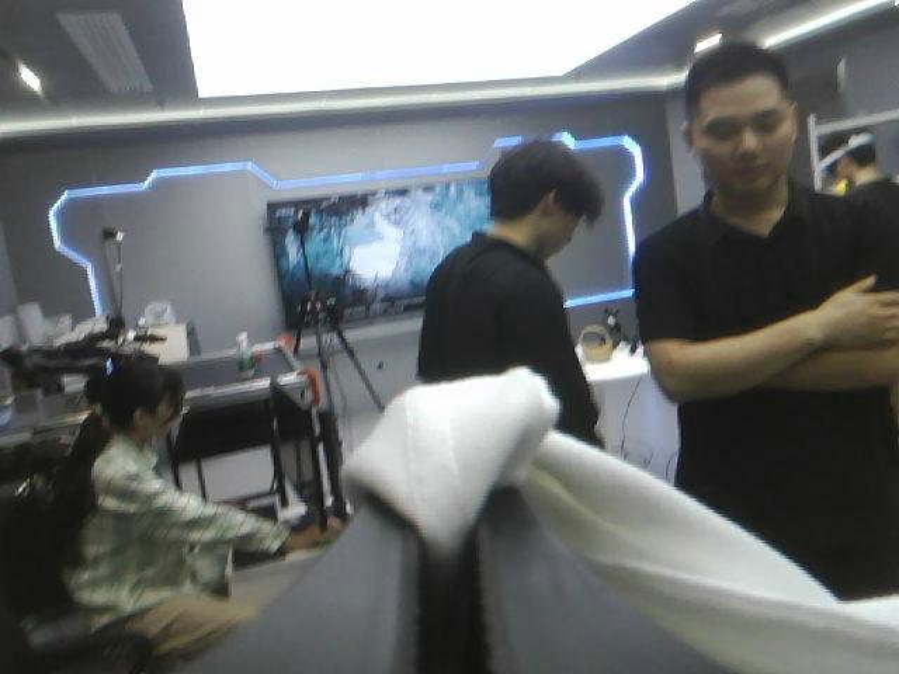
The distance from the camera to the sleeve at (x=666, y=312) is 37 inches.
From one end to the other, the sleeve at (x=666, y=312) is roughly 5 inches.
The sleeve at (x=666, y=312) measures 3 inches across.
